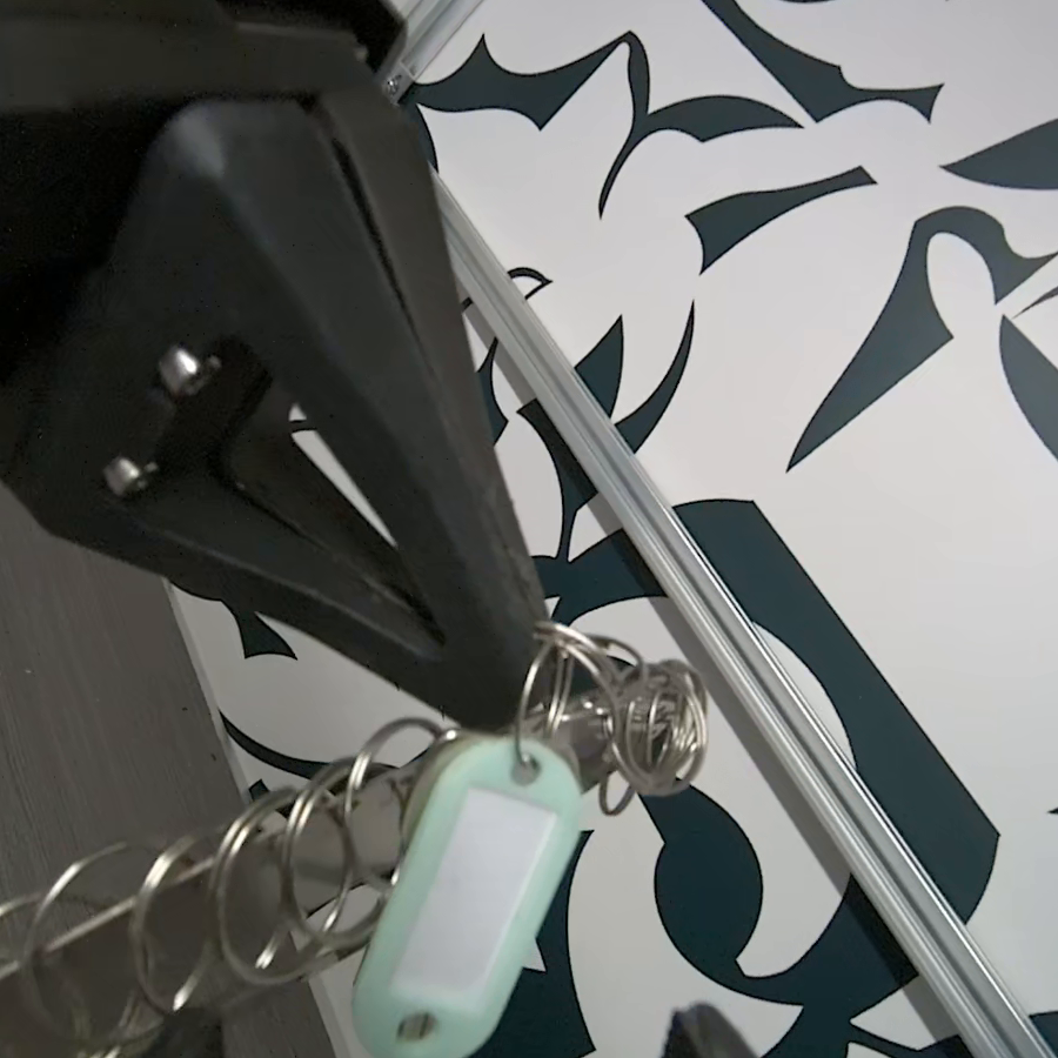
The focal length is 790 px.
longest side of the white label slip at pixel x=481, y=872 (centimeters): 3
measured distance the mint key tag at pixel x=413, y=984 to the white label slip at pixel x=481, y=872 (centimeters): 2
